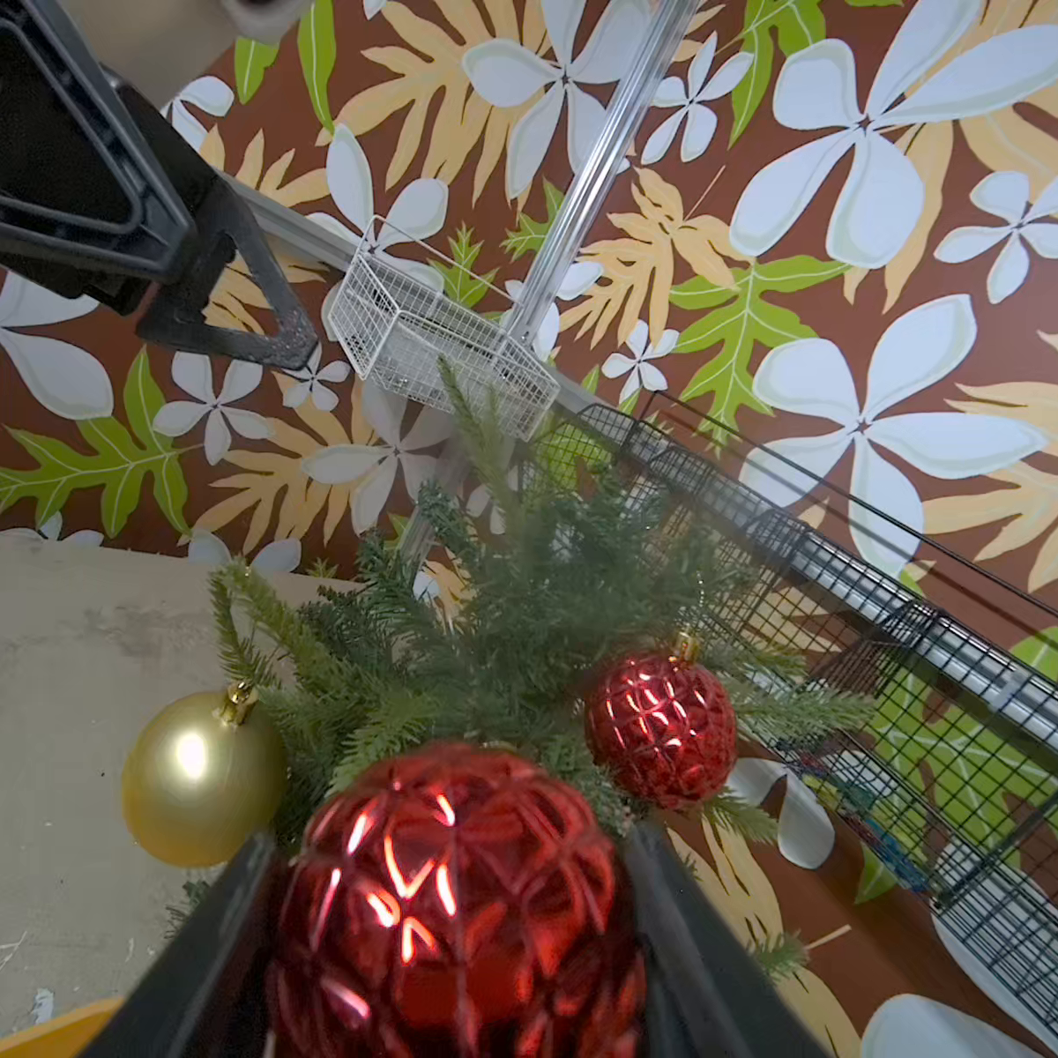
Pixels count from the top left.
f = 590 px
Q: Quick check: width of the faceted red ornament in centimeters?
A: ~5.0cm
